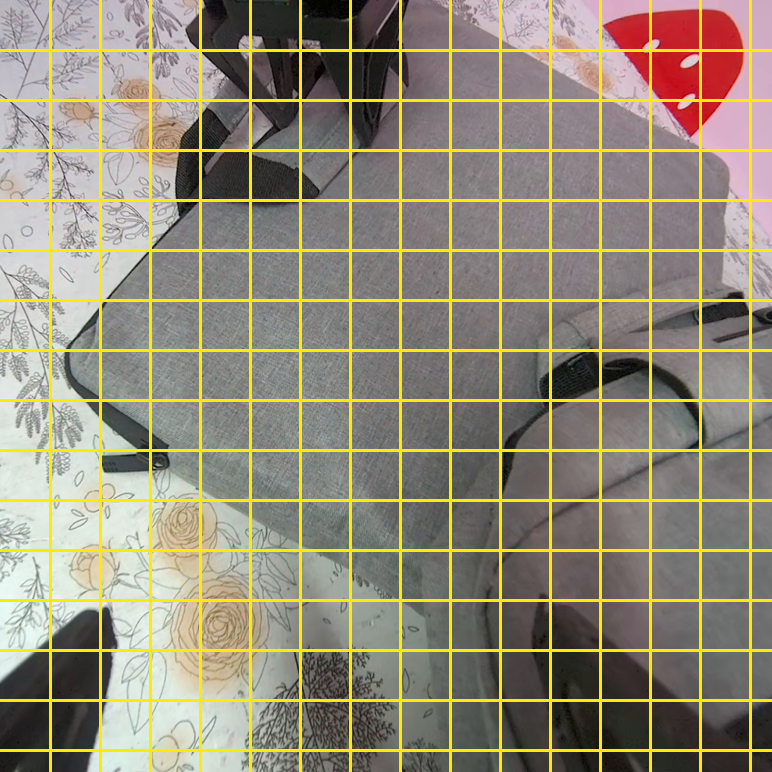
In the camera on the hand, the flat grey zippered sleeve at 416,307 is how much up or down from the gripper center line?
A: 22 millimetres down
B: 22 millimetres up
B
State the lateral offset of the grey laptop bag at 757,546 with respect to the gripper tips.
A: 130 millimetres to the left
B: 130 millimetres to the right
B
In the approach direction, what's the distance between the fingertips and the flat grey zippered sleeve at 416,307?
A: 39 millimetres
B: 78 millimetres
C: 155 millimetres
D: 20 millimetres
C
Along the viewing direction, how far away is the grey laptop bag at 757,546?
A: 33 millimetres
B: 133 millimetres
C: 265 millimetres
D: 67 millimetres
B
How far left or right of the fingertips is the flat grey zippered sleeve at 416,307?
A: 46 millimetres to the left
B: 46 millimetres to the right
B
